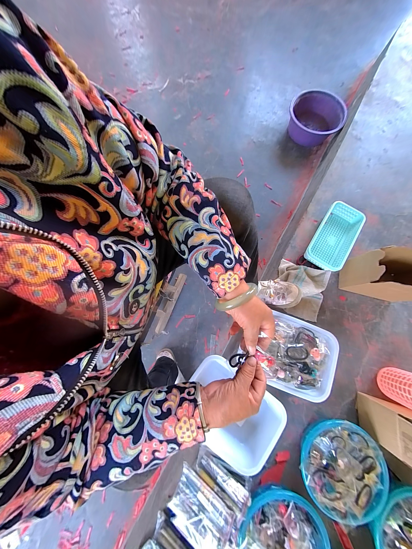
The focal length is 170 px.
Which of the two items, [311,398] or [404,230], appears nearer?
[311,398]

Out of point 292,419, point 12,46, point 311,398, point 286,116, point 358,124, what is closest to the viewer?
point 12,46

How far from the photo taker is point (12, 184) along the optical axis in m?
0.128

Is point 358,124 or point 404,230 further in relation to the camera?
point 358,124

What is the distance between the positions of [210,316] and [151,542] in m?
0.654

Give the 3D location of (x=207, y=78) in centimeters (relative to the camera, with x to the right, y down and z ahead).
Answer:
(0.7, -124.3, 109.7)

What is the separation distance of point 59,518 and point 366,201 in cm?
175.1

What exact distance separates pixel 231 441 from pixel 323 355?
0.392 m

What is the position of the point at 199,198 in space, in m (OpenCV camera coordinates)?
(-0.009, -0.112, 0.255)

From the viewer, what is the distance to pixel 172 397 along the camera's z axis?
0.932 ft

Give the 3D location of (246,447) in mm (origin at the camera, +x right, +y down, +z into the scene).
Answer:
(124, 521, 522)

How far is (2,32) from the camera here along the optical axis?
0.096 metres

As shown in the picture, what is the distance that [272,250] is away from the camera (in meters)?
0.872

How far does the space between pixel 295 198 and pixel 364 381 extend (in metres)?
0.821

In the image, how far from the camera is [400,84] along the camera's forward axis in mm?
814

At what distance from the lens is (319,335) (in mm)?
557

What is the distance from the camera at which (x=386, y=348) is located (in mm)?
605

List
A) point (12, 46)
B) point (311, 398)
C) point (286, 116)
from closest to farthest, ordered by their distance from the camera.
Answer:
point (12, 46) → point (311, 398) → point (286, 116)

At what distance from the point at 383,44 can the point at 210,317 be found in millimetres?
1895

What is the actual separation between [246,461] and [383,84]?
1.634 m

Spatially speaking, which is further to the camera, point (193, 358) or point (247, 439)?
point (193, 358)

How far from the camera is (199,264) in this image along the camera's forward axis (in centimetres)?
26.7

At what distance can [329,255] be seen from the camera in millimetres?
646
